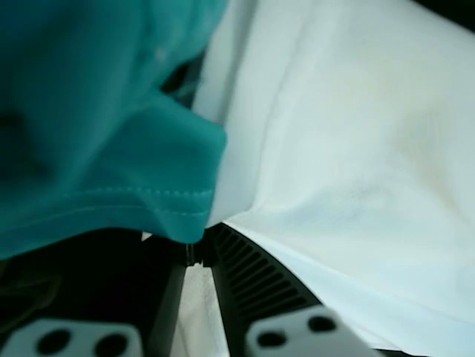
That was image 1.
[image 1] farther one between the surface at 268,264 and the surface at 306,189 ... The surface at 306,189.
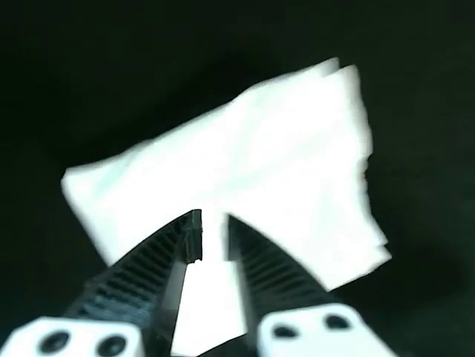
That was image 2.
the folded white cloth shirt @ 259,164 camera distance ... 22.9 centimetres.
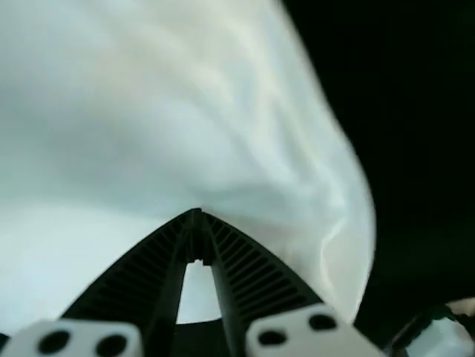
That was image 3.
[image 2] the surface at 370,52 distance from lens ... 23.2 centimetres.
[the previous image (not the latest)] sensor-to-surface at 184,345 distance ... 23.7 centimetres.
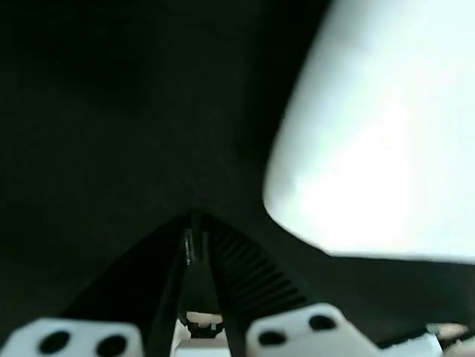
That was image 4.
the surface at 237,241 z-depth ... 11.7 centimetres.
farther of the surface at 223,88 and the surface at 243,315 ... The surface at 223,88.
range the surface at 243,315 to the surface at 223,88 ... 9.7 centimetres.
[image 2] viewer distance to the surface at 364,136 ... 22.8 centimetres.
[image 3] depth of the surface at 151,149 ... 15.2 centimetres.
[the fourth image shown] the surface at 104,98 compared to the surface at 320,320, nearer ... The surface at 320,320.
